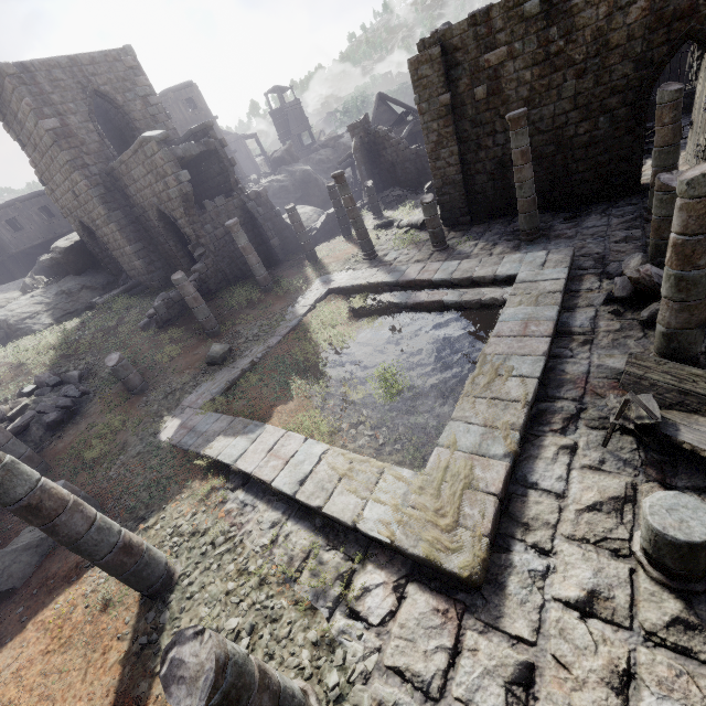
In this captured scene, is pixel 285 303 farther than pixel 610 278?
Yes

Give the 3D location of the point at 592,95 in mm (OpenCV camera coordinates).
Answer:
(7843, -8420, 11539)

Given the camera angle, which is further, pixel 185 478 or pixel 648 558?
pixel 185 478

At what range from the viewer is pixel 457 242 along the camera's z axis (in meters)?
14.5

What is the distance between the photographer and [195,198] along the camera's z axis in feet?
65.5

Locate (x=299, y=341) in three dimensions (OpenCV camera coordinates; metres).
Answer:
(-1.84, -0.40, 12.14)

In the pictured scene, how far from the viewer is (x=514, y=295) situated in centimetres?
933

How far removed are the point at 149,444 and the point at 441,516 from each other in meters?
8.52

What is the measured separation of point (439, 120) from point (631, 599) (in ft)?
50.6

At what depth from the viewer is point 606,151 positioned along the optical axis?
1223 cm

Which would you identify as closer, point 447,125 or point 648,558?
point 648,558

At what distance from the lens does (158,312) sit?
48.8 feet

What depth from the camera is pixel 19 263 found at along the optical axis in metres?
28.0

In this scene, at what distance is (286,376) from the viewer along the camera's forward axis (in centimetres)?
1101

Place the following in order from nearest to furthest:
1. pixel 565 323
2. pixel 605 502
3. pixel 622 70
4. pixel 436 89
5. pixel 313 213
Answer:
pixel 605 502, pixel 565 323, pixel 622 70, pixel 436 89, pixel 313 213

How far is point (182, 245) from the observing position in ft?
66.9

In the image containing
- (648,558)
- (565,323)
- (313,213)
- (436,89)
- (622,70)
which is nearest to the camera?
(648,558)

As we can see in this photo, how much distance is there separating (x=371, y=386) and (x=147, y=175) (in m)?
14.4

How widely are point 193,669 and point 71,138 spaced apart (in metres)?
21.7

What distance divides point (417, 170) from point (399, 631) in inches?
1060

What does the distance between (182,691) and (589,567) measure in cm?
463

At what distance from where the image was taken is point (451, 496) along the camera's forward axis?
5395 millimetres

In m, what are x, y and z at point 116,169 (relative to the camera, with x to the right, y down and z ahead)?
(-11.14, -8.65, 16.62)
